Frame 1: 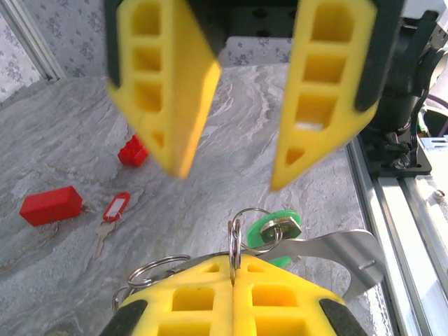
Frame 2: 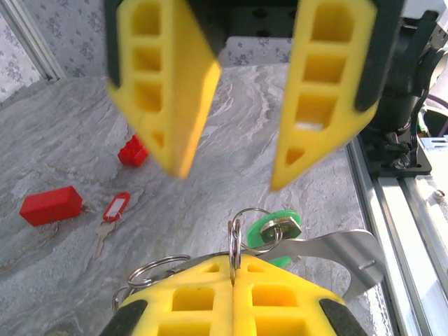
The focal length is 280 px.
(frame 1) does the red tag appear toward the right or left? Left
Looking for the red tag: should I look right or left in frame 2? Left
